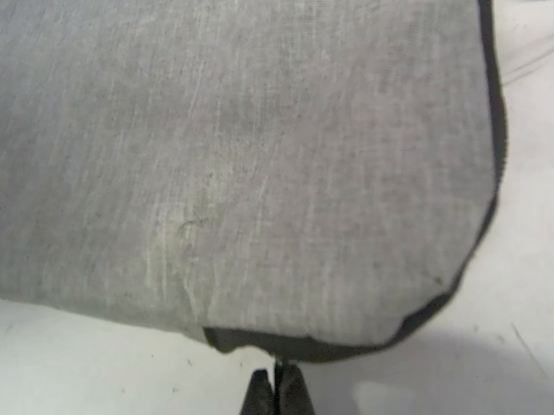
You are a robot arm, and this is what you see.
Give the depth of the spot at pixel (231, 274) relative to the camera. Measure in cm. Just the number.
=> 10.7
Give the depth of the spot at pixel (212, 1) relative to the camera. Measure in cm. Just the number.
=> 13.2
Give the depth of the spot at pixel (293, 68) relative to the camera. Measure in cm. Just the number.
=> 11.3
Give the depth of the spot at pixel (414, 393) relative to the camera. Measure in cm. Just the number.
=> 9.8
